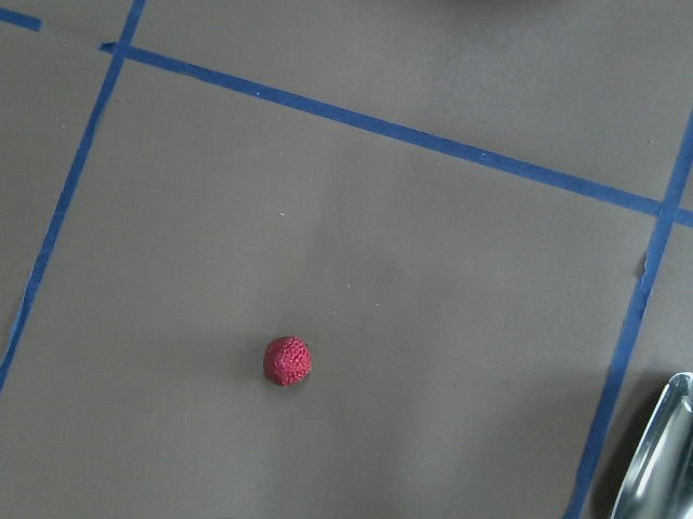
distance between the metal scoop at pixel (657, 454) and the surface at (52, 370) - 40 cm.
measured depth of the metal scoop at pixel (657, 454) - 30 cm.
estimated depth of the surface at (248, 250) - 35 cm.
